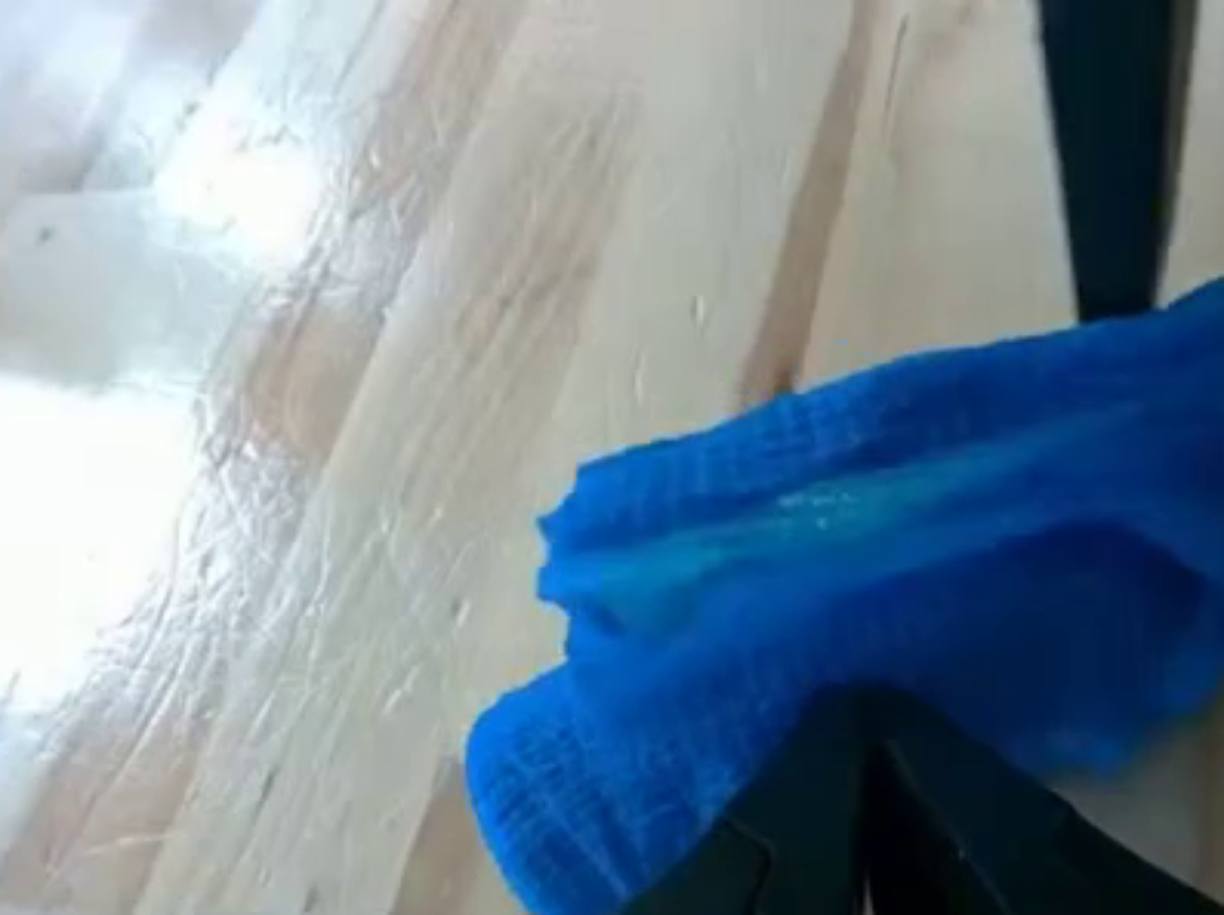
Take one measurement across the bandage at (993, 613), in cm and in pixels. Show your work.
True size ≈ 4.9 cm
Edges: (914, 354), (1041, 769)
Size in pixels = √((1041 − 914)² + (769 − 354)²) = 434 px
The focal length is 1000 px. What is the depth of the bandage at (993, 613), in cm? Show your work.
Distance = focal length × true size / size in pixels = 1000 × 4.9 / 434 = 11.3 cm
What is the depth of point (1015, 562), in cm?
10.2
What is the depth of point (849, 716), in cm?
9.6
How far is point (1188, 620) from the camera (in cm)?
10.6
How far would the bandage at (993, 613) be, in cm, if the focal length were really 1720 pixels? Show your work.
Distance = focal length × true size / size in pixels = 1720 × 4.9 / 434 = 19.4 cm
